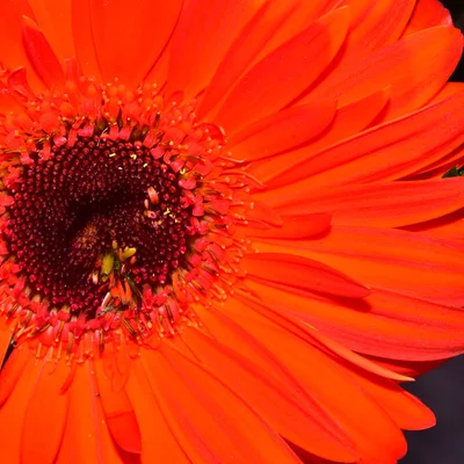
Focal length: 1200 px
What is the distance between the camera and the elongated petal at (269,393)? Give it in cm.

14.6 centimeters

